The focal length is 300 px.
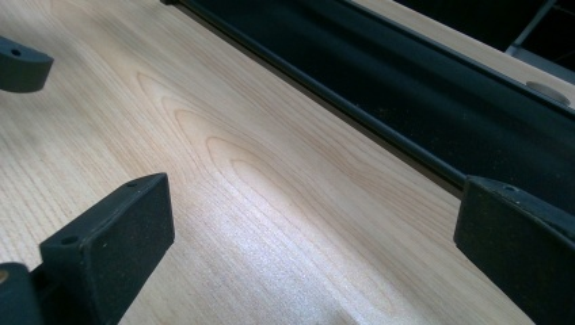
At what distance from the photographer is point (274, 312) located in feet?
0.431

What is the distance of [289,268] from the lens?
0.476ft

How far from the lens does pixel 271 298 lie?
0.135 metres

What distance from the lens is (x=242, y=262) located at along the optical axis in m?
0.143

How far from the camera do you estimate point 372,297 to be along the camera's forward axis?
144mm

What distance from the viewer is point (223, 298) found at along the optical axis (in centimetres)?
13.1

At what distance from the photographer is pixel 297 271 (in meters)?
0.145

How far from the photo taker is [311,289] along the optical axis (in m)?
0.141
